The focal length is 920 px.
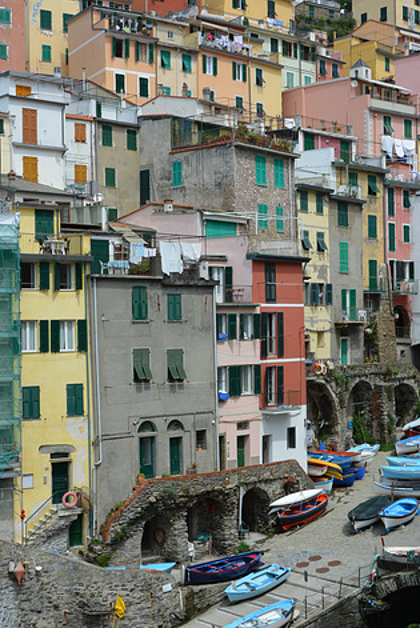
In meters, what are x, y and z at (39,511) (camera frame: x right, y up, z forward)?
(-6.61, -7.64, 35.71)

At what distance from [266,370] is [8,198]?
14407 millimetres

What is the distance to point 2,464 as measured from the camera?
34519 millimetres

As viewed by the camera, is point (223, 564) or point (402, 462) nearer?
point (223, 564)

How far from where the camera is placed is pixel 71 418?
3683cm

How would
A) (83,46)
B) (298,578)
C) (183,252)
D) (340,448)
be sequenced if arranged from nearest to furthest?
(298,578) < (183,252) < (340,448) < (83,46)

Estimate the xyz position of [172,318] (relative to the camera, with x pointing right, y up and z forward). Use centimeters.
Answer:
(-163, -17, 4018)

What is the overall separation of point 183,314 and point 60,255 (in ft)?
22.0

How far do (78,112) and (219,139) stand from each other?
10.0 m

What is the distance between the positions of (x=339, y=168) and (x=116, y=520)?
30.7 m

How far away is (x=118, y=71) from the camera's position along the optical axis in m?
59.9

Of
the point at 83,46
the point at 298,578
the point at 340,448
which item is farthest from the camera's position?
the point at 83,46

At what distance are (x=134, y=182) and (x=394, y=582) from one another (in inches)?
1126

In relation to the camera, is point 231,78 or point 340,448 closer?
point 340,448

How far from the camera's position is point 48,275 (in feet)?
120

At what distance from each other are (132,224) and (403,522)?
778 inches

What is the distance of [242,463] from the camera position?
140ft

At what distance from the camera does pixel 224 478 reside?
39163 mm

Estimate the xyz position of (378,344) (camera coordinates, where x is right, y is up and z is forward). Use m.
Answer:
(10.52, -1.92, 57.77)

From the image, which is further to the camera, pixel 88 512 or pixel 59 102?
pixel 59 102

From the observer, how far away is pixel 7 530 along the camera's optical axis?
3493 centimetres

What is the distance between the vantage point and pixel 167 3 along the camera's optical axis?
238 feet

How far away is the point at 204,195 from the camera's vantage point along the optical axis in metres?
49.6
